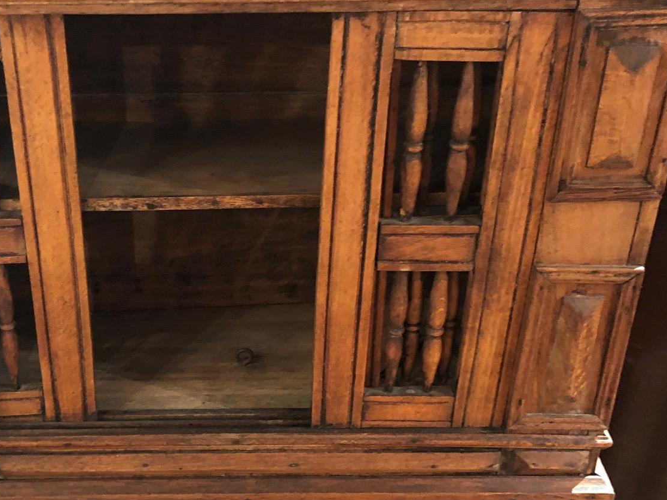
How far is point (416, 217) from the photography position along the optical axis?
106 centimetres

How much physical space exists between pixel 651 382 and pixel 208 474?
66 centimetres

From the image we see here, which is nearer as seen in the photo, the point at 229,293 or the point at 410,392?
the point at 410,392

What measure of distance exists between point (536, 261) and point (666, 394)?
48 cm

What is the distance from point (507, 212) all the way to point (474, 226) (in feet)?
0.12

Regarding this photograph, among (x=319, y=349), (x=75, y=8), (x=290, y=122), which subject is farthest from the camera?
(x=290, y=122)

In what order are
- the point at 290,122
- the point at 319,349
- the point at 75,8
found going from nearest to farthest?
the point at 75,8
the point at 319,349
the point at 290,122

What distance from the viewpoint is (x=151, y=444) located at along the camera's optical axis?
1100 millimetres

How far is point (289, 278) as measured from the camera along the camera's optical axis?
1.44m

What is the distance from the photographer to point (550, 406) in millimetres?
1130

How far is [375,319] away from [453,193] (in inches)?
6.9

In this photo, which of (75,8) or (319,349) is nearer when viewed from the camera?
(75,8)

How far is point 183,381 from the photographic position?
1.19m

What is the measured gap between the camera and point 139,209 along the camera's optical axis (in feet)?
3.55

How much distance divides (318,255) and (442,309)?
0.51 ft

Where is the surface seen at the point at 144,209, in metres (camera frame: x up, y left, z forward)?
(0.05, 0.23, 1.18)

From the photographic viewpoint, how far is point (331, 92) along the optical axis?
3.17 ft

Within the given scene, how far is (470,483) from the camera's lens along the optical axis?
1157mm

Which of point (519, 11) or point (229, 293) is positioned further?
point (229, 293)

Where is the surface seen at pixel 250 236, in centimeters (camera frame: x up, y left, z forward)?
(2, 12, 142)

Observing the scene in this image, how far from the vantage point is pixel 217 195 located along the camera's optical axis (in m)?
1.05

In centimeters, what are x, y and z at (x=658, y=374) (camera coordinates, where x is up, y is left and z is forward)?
(-18, -45, 140)

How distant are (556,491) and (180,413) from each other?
452 mm
